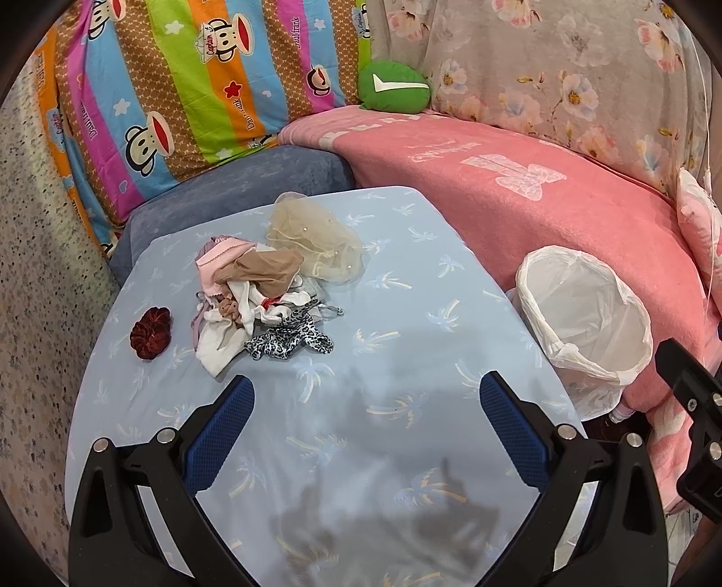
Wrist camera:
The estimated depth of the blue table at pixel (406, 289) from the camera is 36 cm.
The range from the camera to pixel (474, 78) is 84 cm.
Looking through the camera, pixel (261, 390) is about 26 cm away.
